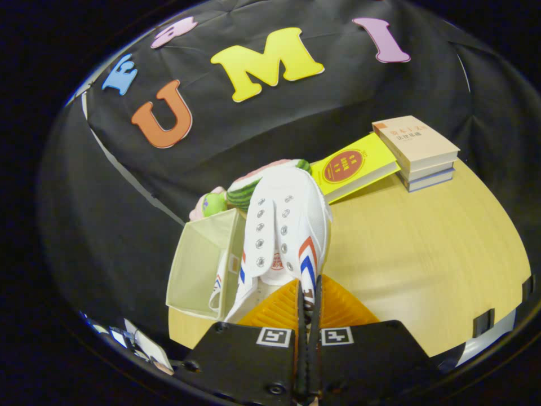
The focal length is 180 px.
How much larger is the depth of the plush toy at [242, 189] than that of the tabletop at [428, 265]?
10.9 in

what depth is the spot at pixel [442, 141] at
10.6 in

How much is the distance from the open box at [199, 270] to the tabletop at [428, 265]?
23.0 in

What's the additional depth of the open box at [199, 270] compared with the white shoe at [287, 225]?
11.9 in

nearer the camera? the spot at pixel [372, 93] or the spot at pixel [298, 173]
the spot at pixel [298, 173]

